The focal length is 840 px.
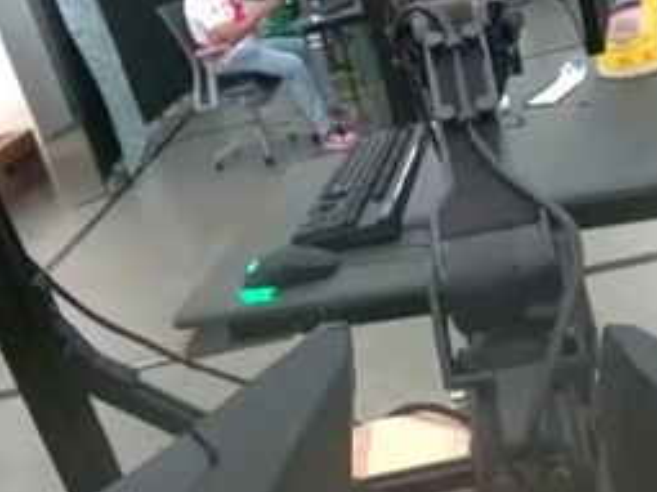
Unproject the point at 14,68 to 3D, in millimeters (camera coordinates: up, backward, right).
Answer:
(1202, -5763, -2104)

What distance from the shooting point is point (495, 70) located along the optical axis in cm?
52.0

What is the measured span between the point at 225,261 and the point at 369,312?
27.8 centimetres

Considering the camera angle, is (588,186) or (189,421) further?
(588,186)

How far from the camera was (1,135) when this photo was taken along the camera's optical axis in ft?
18.852

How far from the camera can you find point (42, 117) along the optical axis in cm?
589.3

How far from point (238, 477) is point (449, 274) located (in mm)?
374

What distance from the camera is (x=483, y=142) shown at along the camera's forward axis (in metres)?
0.481

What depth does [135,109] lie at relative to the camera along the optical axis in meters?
5.856

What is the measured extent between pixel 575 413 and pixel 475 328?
68 mm

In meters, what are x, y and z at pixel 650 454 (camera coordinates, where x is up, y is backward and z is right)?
(-0.022, -0.086, 0.034)

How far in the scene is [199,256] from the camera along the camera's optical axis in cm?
406.0

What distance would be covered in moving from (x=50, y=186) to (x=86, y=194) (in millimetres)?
458

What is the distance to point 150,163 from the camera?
19.642 feet

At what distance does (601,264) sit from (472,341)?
257.0 centimetres

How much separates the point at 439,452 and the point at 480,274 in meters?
0.397

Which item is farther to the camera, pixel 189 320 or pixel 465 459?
pixel 189 320

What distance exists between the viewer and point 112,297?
387.0cm

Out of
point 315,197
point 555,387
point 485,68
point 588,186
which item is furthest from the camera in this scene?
point 315,197

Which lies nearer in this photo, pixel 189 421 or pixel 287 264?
pixel 189 421

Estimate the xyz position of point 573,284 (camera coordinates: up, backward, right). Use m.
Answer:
(-0.020, -0.427, 0.129)

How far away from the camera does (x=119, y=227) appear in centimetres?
486.4

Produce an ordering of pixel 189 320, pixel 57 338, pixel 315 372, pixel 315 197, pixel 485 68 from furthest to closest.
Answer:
pixel 315 197 → pixel 189 320 → pixel 57 338 → pixel 485 68 → pixel 315 372
